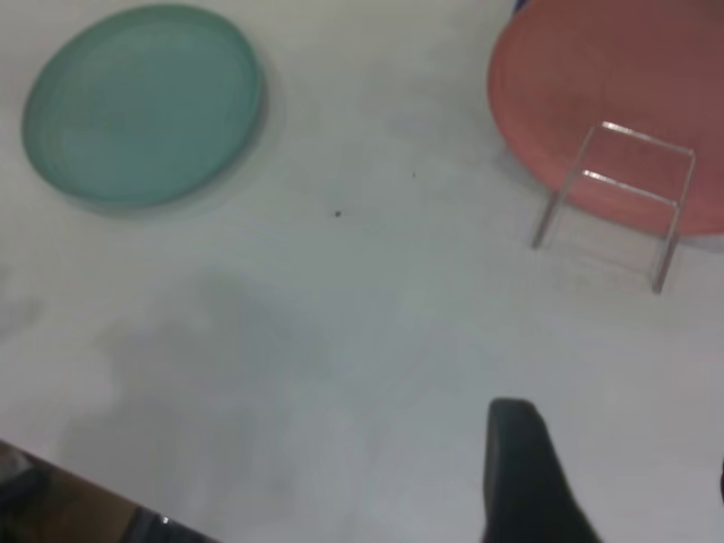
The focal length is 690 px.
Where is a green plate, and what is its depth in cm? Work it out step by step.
Location: (141, 102)
Edge pixels: (41, 176), (245, 40)
Apparent size = √((245 - 41)² + (176 - 40)²) = 245 px
Physical size ≈ 20.2 cm
Distance from the camera = focal length × physical size / apparent size = 690 × 20.2 / 245 = 56.9 cm
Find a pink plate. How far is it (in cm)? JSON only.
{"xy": [611, 79], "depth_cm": 47.0}
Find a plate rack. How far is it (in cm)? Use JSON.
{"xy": [629, 186], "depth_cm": 47.3}
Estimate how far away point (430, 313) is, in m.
0.48
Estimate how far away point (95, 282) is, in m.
0.53
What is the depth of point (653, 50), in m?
0.48
